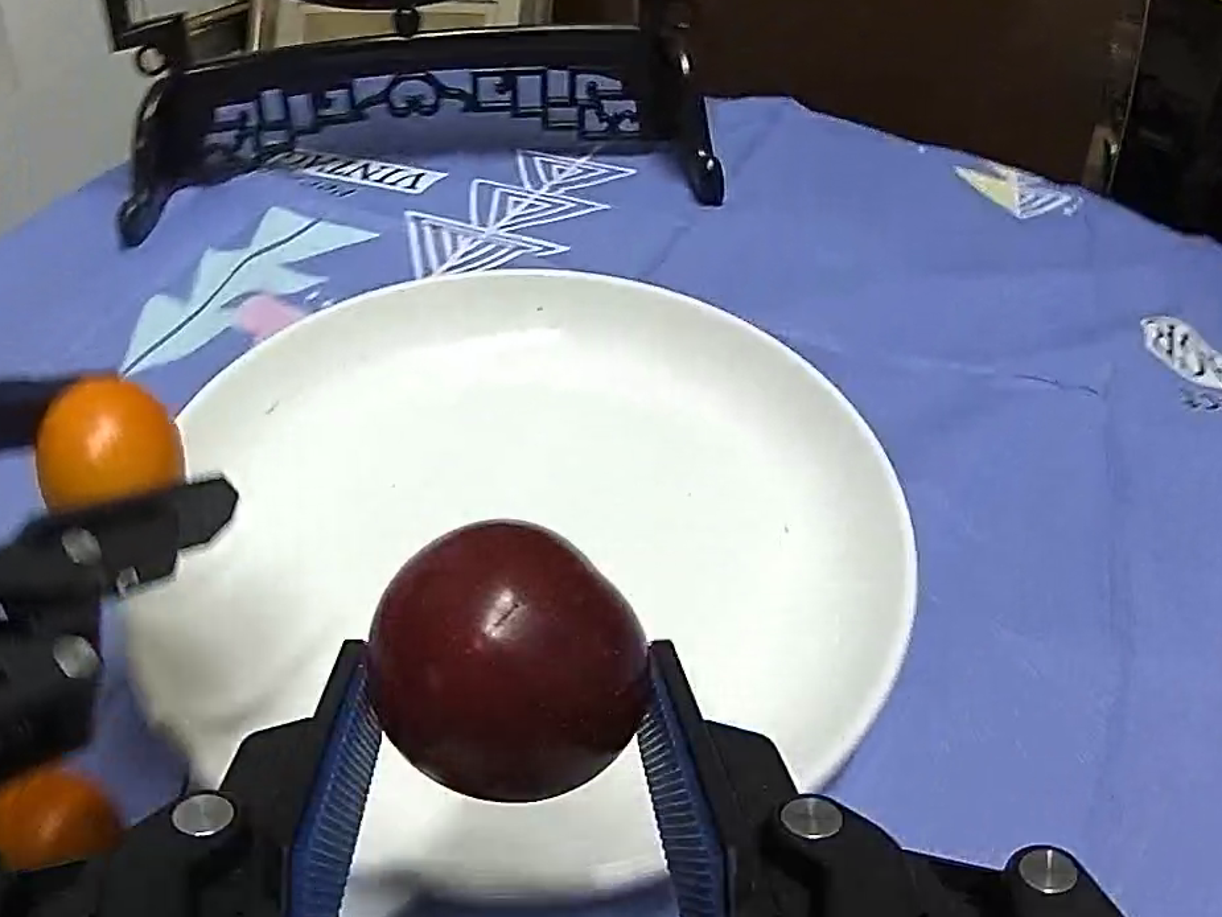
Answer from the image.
Prompt: Seen from the reverse side of a transparent slide of this photo, which side of the small oval orange fruit at (106,436) is the dark red round fruit at (509,657) on: left or right?
Response: Left.

Prompt: Seen from the reverse side of a transparent slide of this photo, which side of the small oval orange fruit at (106,436) is the dark red round fruit at (509,657) on: right or left?
Response: Left.

